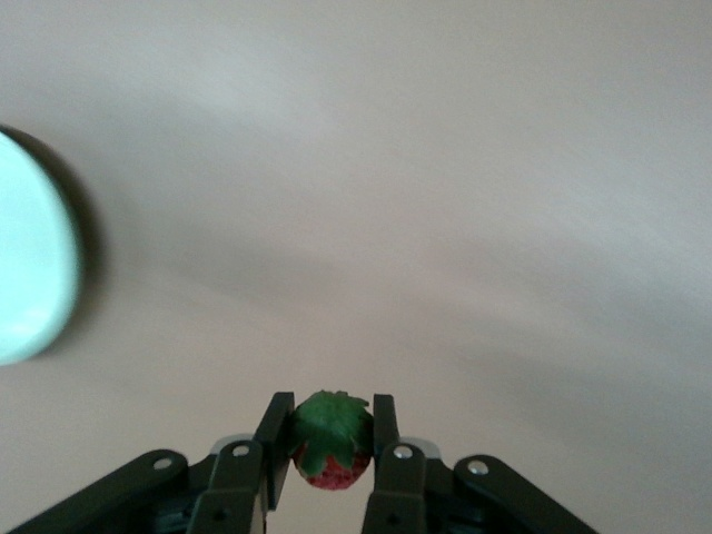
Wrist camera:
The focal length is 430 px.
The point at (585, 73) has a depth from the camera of 273 millimetres.
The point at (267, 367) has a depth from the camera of 345 millimetres.
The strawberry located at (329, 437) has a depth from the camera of 131 millimetres.
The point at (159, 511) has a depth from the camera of 103 millimetres.
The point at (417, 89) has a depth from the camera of 288 millimetres.
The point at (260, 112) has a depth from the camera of 305 millimetres.
